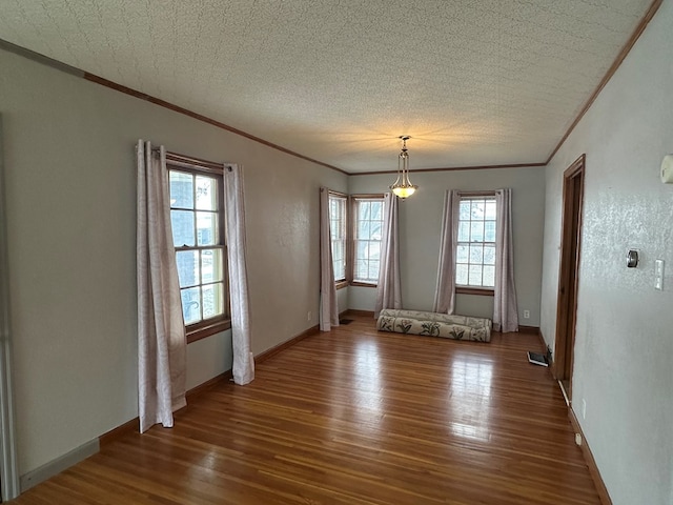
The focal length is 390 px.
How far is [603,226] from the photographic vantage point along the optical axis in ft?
7.90

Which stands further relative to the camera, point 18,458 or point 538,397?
point 538,397

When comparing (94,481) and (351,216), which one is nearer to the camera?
(94,481)

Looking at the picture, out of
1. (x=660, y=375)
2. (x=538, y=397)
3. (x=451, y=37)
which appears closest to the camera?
(x=660, y=375)

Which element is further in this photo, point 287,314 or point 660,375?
point 287,314

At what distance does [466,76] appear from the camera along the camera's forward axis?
8.04 feet

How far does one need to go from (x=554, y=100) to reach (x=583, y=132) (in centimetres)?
45

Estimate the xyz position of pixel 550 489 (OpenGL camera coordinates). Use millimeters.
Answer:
(1260, -1396, -2287)

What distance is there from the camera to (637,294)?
1788mm

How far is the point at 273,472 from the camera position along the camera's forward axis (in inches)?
96.7

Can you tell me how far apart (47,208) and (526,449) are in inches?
137

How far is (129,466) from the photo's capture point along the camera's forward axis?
2508 millimetres

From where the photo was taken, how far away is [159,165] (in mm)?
2943

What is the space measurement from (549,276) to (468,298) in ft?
5.11

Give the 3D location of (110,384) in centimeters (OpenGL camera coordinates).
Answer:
(-159, -93, -275)

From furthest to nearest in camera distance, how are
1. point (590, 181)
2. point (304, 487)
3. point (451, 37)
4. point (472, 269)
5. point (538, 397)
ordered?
1. point (472, 269)
2. point (538, 397)
3. point (590, 181)
4. point (304, 487)
5. point (451, 37)

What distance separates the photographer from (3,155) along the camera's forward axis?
2109mm

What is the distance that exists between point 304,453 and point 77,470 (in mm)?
1437

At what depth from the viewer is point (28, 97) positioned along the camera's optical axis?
7.29 ft

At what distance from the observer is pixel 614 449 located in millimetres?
2049

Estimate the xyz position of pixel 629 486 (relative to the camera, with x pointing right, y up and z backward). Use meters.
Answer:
(1.36, -1.09, -1.81)

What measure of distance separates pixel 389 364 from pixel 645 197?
3.19m

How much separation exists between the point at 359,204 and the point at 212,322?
3.85m
